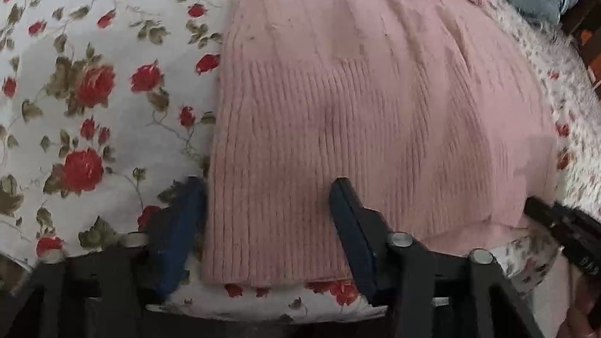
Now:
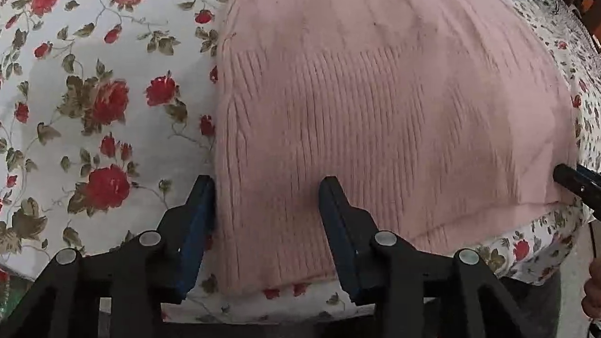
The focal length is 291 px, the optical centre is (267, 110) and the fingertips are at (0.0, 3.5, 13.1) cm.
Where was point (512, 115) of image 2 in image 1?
[501, 139]
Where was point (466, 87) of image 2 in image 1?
[458, 107]
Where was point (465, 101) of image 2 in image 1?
[458, 120]
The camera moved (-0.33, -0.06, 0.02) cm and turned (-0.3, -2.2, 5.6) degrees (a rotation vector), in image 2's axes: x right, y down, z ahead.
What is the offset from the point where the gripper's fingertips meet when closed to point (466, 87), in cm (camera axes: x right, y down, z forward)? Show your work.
Match in image 1: (458, 107)
Lens distortion: too large to triangulate
Depth ≈ 14.2 cm
Right of the camera ≈ 11.7 cm
Down from the camera ≈ -1.4 cm
Offset = (right, down, depth) - fingertips = (11.7, -1.4, 14.2) - (0.0, 3.5, 13.1) = (11.7, -4.9, 1.1) cm
If I closed now, would that point be between the fingertips? no
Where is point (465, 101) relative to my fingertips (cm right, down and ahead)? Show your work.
Match in image 1: (458, 120)
Lens distortion: too large to triangulate
Depth ≈ 14.0 cm
Right of the camera ≈ 11.5 cm
Down from the camera ≈ -0.5 cm
Offset = (right, down, depth) - fingertips = (11.5, -0.5, 14.0) - (0.0, 3.5, 13.1) = (11.5, -4.0, 0.9) cm
If I closed now, would that point be between the fingertips? no
